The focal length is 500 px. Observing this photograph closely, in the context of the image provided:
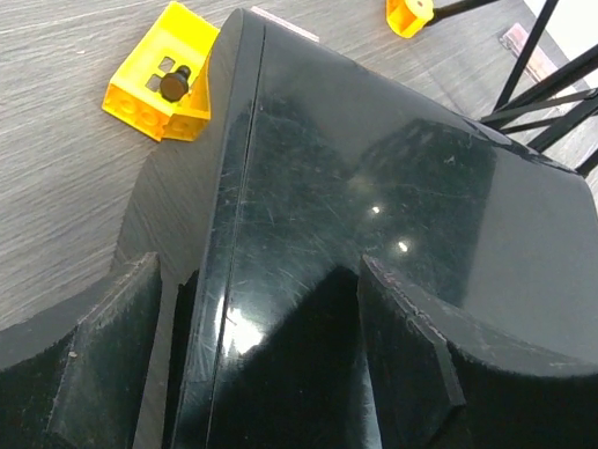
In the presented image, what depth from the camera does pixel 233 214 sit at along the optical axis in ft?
0.45

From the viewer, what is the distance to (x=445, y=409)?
7.8 centimetres

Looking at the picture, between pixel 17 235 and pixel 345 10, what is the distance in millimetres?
397

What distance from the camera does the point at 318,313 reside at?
0.457 ft

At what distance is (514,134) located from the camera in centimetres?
53.8

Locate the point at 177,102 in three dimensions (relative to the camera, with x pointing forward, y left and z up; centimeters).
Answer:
(36.5, 9.1, 9.1)

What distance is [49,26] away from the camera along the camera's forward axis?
1.106ft

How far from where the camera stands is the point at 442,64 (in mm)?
578

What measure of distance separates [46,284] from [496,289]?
0.771ft

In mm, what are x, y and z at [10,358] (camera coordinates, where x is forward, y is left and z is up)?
(70, 42, -19)

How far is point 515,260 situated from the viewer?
0.631 feet

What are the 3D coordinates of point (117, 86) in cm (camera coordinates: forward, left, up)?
(31.1, 11.7, 8.9)

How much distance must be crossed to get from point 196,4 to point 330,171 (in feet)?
1.07

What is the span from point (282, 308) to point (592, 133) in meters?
0.72

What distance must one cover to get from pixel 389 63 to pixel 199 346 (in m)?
0.47

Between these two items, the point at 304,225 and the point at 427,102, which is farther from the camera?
the point at 427,102

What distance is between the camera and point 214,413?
0.11m

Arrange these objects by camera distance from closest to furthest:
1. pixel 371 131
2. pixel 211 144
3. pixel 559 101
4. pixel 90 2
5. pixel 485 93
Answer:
pixel 211 144, pixel 371 131, pixel 90 2, pixel 559 101, pixel 485 93

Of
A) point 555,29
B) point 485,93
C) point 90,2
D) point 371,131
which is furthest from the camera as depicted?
point 555,29

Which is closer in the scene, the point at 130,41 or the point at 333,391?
the point at 333,391

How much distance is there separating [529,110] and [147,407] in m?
0.46

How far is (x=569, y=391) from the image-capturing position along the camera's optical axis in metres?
0.05
